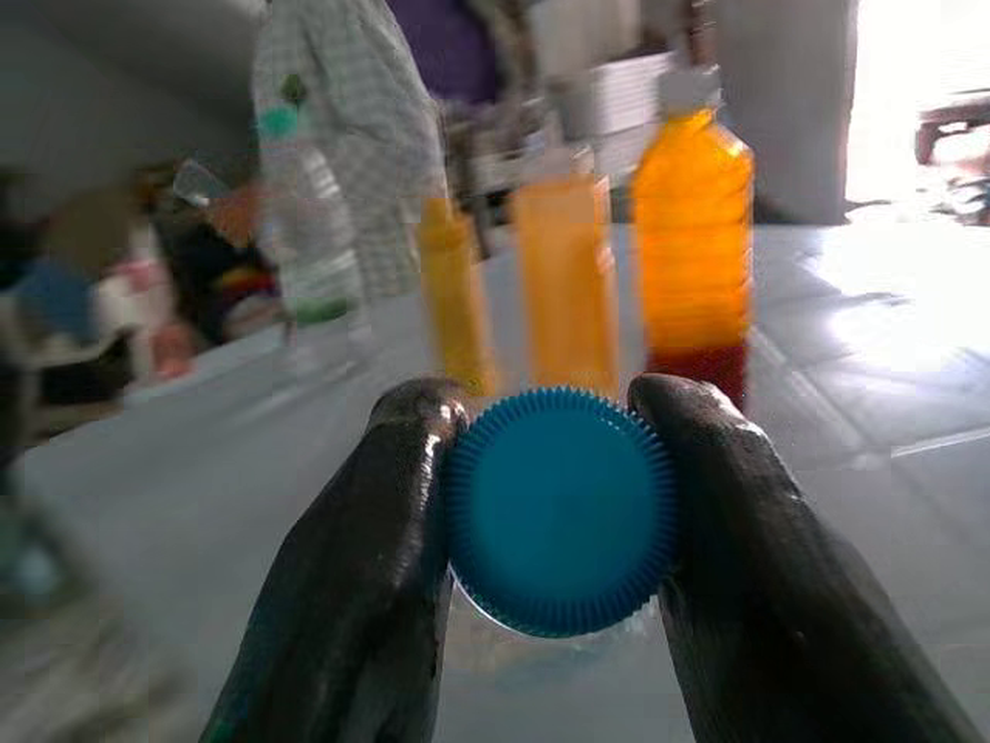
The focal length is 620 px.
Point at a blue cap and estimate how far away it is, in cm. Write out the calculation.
Location: (562, 511)
Edge pixels: (561, 387), (561, 638)
Span in the image = 638 − 387 = 251 px
True span ≈ 3.0 cm
Depth = focal length × true span ÷ span in the image = 620 × 3.0 ÷ 251 = 7.4 cm
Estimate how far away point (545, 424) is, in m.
0.078
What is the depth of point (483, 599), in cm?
7.4
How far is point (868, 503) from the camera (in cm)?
28.3
